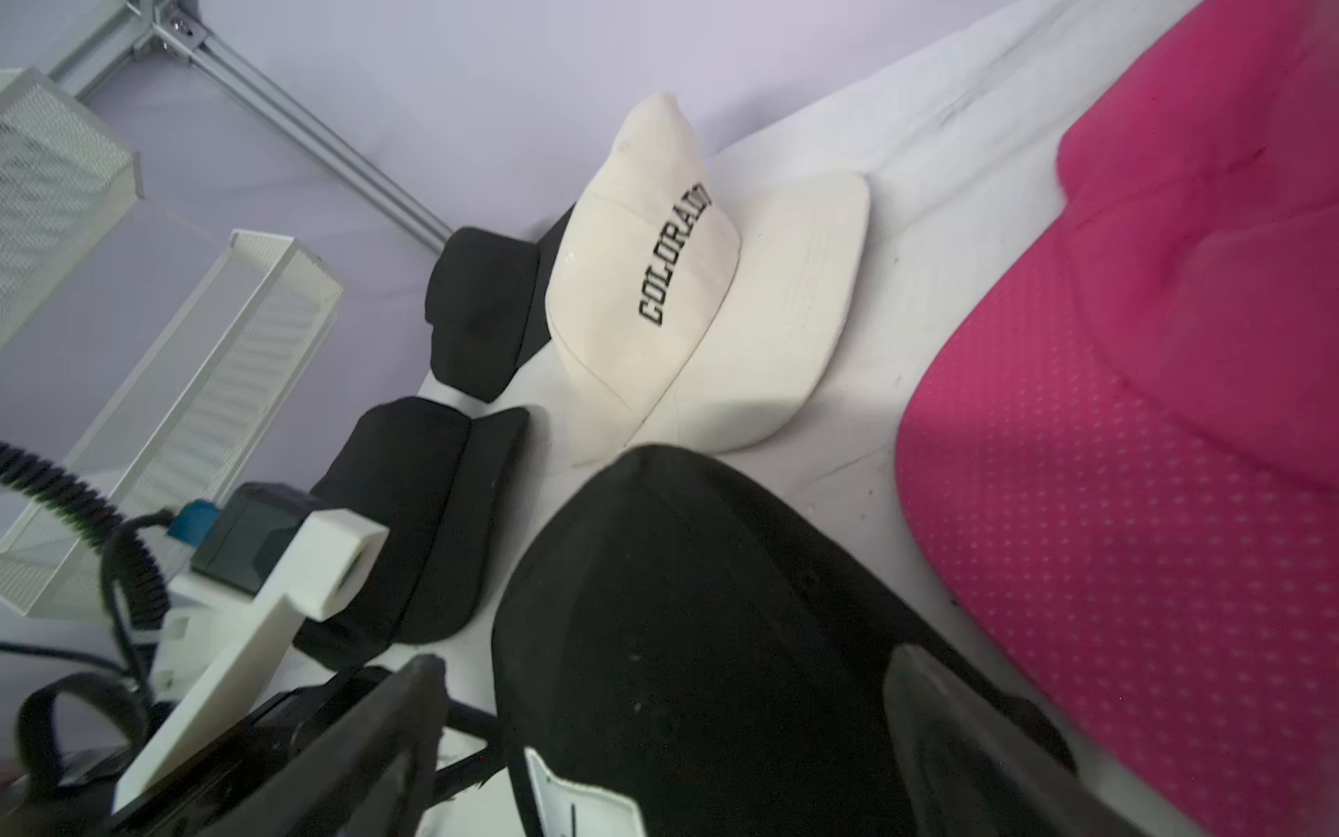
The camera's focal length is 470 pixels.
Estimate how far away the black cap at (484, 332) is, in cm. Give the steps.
True span ≈ 15.7 cm
Edges: (474, 396), (501, 236)
Apparent span = √((501 - 474)² + (396 - 236)²) = 162 px
Depth = focal length × true span / apparent span = 470 × 15.7 / 162 = 45.5 cm
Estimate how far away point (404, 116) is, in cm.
52.0
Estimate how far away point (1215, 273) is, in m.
0.12
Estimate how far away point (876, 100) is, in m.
0.29
